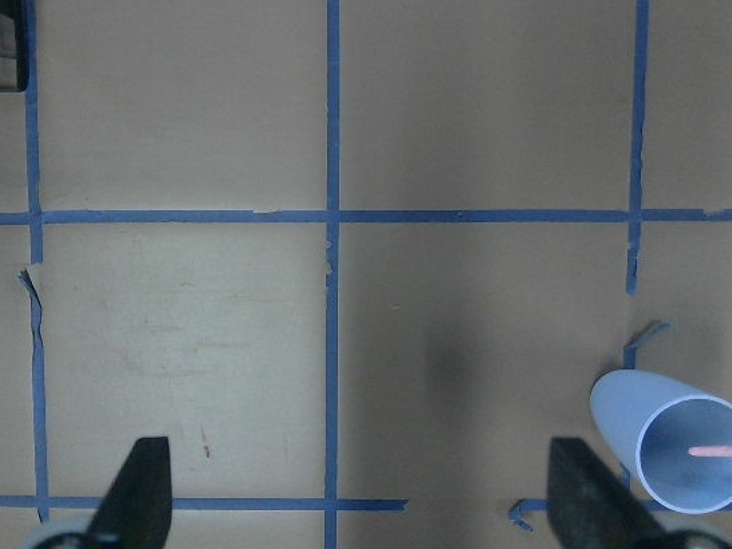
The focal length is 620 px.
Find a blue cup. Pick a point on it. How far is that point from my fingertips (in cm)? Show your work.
Where the fingertips would meet: pixel (354, 452), depth ≈ 16.0 cm
Blue cup: pixel (649, 415), depth ≈ 42.2 cm
Forward = object depth - fingertip depth = 42.2 - 16.0 = 26.2 cm
Right of the fingertips ≈ 22.1 cm
Down from the fingertips ≈ 7.1 cm
Total distance = sqrt(forward^2 + right^2 + down^2) = sqrt(26.2^2 + 22.1^2 + 7.1^2) = 35.0 cm
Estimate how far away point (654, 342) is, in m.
0.50
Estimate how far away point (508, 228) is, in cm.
50.0
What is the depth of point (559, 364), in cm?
50.6
